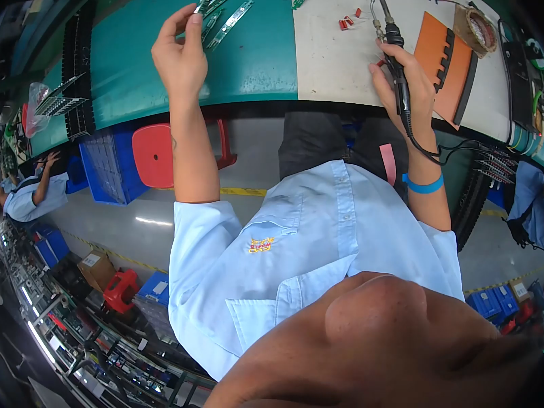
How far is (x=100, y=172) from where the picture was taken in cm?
97.9

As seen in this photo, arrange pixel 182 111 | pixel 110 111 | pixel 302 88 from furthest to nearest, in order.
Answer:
pixel 110 111, pixel 302 88, pixel 182 111

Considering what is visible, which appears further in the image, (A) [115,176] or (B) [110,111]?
(A) [115,176]

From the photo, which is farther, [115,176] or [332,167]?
[115,176]

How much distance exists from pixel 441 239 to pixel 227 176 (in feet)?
3.616

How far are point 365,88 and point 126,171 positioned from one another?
1173mm

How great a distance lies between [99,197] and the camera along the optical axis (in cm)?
103.6

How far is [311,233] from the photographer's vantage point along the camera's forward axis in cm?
29.9

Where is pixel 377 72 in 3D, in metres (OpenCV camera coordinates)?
(0.148, -0.180, 0.220)

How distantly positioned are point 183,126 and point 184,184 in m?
0.109

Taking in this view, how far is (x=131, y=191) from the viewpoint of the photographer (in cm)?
102.7

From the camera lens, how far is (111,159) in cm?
84.6

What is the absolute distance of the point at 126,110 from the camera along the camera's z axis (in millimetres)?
334

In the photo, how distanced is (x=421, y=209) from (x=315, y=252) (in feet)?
0.724

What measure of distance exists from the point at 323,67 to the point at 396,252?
28.5 cm

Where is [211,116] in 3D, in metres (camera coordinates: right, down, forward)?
(-0.312, -0.457, 0.999)

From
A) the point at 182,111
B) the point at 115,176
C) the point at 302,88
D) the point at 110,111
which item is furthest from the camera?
the point at 115,176

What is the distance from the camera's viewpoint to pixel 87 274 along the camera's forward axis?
161.2 cm

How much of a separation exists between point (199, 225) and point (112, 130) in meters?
0.894

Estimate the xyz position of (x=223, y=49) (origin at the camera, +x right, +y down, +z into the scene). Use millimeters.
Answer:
(-73, -247, 261)

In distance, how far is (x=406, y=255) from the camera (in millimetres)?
248

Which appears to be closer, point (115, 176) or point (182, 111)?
point (182, 111)

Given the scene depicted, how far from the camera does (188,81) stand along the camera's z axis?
207 millimetres
